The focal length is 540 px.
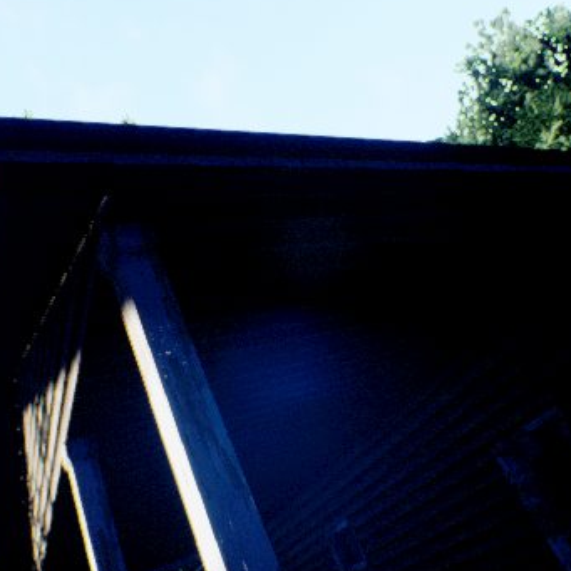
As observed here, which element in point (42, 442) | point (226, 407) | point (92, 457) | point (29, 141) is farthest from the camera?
point (42, 442)

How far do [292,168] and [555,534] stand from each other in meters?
6.11

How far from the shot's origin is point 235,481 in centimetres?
204

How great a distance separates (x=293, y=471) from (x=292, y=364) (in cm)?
469

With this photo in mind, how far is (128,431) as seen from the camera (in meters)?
4.69

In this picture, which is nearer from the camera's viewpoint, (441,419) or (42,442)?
(42,442)

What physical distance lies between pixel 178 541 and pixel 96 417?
6684 millimetres

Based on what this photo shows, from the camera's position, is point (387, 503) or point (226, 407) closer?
point (226, 407)

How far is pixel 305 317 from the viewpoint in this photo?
14.1 ft

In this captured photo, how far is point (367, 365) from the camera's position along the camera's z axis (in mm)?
6027

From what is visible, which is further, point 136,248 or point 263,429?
point 263,429

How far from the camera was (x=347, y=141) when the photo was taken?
9.06ft

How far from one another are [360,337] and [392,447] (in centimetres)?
404

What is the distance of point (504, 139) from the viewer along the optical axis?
1430 inches

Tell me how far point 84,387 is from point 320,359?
228 centimetres

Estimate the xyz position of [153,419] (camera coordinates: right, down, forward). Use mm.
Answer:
(-1155, 1178, 4705)

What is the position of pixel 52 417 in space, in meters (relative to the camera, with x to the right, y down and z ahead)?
(-2.07, 1.18, 4.81)

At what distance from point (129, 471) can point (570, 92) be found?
36030mm

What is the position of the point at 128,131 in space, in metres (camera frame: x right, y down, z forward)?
(-0.63, -0.61, 2.17)

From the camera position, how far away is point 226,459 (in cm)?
208

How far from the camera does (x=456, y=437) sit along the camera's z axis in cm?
737

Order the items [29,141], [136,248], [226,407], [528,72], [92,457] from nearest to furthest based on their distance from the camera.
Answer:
[29,141]
[136,248]
[92,457]
[226,407]
[528,72]

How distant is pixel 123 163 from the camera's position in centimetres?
216
